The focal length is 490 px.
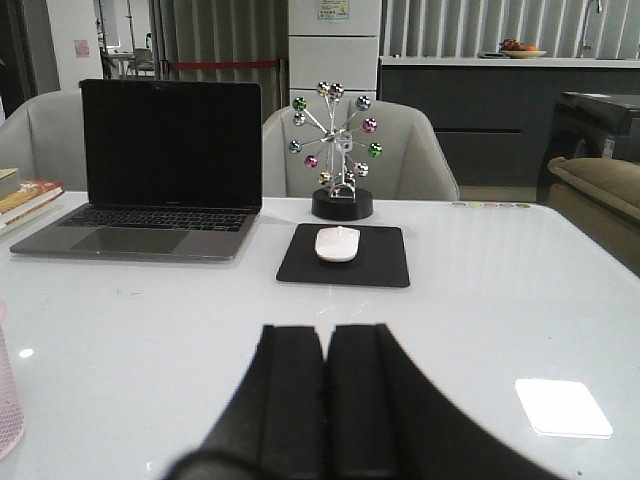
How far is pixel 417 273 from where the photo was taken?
615 millimetres

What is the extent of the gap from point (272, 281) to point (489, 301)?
250mm

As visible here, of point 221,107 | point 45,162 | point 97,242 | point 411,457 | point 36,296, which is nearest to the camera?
point 411,457

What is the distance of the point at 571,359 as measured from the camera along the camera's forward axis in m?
0.451

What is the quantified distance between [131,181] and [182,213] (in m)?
0.117

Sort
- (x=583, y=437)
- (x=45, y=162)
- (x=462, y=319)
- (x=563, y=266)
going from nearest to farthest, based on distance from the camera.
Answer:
(x=583, y=437) < (x=462, y=319) < (x=563, y=266) < (x=45, y=162)

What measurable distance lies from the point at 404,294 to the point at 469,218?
299mm

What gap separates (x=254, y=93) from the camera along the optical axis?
79.0 cm

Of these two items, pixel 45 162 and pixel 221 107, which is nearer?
pixel 221 107

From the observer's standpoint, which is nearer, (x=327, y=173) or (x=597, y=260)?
(x=597, y=260)

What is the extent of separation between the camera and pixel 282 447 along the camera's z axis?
0.256 ft

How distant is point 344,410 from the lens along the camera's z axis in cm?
9.0

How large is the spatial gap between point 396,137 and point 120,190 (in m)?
0.543

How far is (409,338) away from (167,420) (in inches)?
9.10

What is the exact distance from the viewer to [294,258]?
0.651 m

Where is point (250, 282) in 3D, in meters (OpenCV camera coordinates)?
(-0.080, 0.065, 0.590)

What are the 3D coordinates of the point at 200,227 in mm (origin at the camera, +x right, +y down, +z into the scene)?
(-174, -1, 735)

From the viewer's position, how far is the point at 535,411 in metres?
0.387

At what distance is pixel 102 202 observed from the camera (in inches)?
33.26

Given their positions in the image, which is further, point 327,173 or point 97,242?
point 327,173

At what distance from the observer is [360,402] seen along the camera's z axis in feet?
0.302

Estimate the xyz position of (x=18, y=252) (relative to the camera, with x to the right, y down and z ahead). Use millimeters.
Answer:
(-395, 32, 659)
